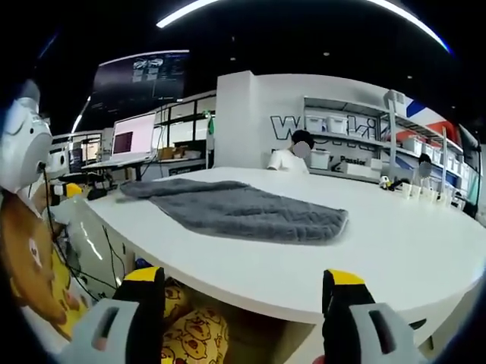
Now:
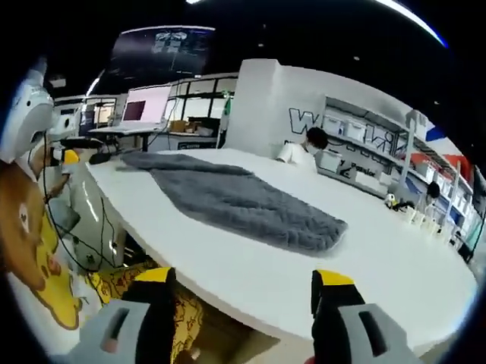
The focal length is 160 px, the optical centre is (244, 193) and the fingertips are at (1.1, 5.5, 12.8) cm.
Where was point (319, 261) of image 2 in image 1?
[328, 249]
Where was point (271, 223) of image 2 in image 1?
[277, 224]
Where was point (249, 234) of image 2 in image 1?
[258, 238]
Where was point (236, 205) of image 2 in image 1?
[241, 215]
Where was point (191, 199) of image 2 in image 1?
[196, 217]
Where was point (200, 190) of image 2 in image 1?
[203, 208]
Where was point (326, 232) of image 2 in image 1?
[329, 221]
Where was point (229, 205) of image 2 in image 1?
[234, 216]
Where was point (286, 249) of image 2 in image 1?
[295, 244]
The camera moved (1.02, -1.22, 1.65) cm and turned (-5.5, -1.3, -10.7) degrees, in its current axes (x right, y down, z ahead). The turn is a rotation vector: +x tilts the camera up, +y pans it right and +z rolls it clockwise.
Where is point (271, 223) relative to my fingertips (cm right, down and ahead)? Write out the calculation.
In image 1: (277, 224)
Lens distortion: small
With the camera's turn undone = (277, 224) rotated by (5.5, 1.3, 10.7) degrees = (275, 214)
Shift in y = 214 - 223 = -9 px, too small to triangulate
Estimated depth ≈ 27.3 cm
Right of the camera = (x - centre x) × depth / focal length = (271 - 244) × 27.3 / 160 = 4.6 cm
Down from the camera = (y - centre y) × depth / focal length = (223 - 193) × 27.3 / 160 = 5.1 cm
From the fingertips = (right, down, depth) - fingertips = (4.6, 5.1, 27.3) - (1.1, 5.5, 12.8) = (3.5, -0.4, 14.5) cm
Would closing now pinch that exact spot? no
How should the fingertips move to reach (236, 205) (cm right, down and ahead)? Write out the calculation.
In image 1: (241, 215)
Lens distortion: small
With the camera's turn undone = (241, 215) rotated by (5.5, 1.3, 10.7) degrees = (242, 199)
Shift in x = 242 - 236 = 6 px, too small to triangulate
Estimated depth ≈ 33.4 cm
Right of the camera ≈ -1.8 cm
Down from the camera ≈ 2.6 cm
From the fingertips = (right, down, depth) - fingertips = (-1.8, 2.6, 33.4) - (1.1, 5.5, 12.8) = (-2.9, -2.9, 20.6) cm
Would closing now pinch that exact spot? no
